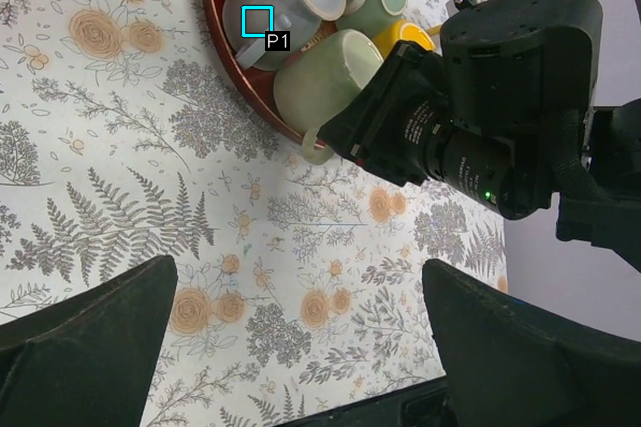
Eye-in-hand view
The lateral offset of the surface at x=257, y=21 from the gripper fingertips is 1.6 in left.
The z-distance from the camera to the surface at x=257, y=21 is 15.1 in.
